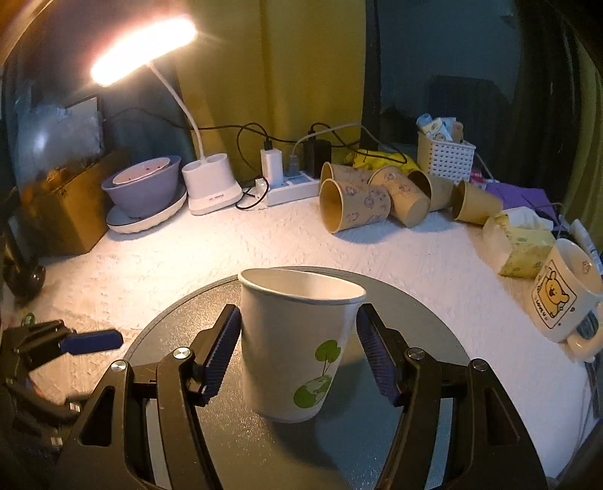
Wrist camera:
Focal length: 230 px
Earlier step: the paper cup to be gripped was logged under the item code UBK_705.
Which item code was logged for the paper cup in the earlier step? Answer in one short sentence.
The paper cup was logged under the item code UBK_705.
Distance of the white paper cup at [298, 347] from the lens? Roughly is fine.
About 0.10 m.
Estimate how far from the lens the point at [339, 239] is. Roughly is fine.
About 0.30 m.
I need to know which is nearer the camera, the white basket at [445, 156] or the round grey mat at [367, 433].
The round grey mat.
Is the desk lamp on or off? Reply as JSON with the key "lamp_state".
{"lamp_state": "on"}
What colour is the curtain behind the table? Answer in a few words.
Mustard yellow
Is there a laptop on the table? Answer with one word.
No
does the camera sit more than 0.5 m from the power strip at [290, 189]
No.
